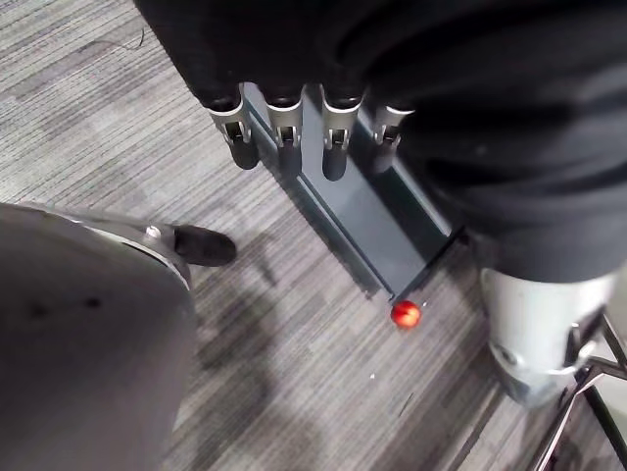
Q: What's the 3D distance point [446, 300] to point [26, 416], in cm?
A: 73.4 cm
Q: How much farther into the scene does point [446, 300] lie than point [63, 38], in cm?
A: 22.4 cm
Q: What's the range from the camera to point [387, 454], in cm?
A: 65.2 cm
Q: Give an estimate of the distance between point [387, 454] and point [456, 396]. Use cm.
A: 21.1 cm
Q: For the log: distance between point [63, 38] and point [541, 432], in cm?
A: 137.3 cm
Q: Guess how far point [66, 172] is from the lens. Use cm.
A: 48.3 cm
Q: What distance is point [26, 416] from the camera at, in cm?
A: 8.1 cm
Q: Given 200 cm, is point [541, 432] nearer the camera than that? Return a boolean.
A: True
